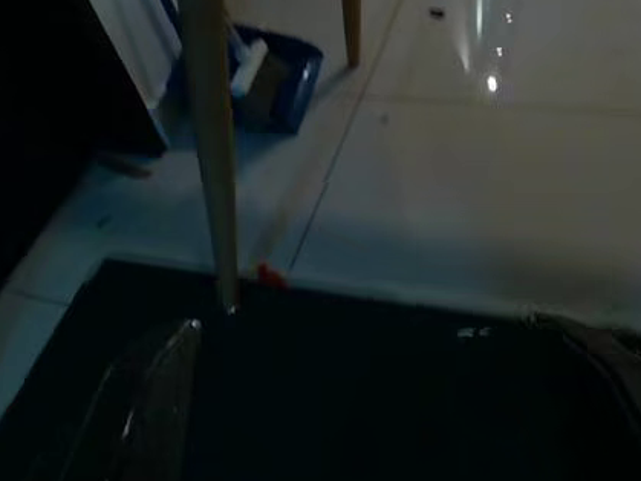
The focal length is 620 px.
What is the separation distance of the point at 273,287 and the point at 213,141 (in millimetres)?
305

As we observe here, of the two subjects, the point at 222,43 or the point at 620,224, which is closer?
the point at 222,43

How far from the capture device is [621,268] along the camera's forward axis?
0.87 meters

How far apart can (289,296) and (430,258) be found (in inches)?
8.62

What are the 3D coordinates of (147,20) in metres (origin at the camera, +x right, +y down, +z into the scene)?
(-0.309, -0.391, 1.118)

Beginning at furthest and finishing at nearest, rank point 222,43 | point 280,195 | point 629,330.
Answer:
point 280,195 > point 629,330 > point 222,43

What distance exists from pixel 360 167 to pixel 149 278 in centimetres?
39.9

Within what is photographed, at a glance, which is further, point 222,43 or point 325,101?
point 325,101

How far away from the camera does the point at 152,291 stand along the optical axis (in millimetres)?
1004

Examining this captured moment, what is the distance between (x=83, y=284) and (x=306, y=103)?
528 mm

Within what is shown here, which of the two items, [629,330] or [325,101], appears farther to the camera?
[325,101]

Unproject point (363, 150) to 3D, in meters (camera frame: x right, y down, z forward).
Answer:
(0.075, -0.157, 1.101)

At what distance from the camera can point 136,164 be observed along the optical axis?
1.21 metres

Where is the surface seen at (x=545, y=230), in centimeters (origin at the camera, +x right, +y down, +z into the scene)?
(33.2, -1.4, 92.5)

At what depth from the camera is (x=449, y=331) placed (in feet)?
2.81

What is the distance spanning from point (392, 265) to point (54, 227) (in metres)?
0.63

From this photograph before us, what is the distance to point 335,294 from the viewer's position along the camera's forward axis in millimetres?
930

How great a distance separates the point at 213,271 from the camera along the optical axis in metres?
1.01

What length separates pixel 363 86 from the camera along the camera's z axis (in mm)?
1204

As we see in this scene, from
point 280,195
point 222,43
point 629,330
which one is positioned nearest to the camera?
point 222,43

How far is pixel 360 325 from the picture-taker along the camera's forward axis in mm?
889

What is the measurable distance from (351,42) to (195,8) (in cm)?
64.4

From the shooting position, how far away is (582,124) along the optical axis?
1031mm
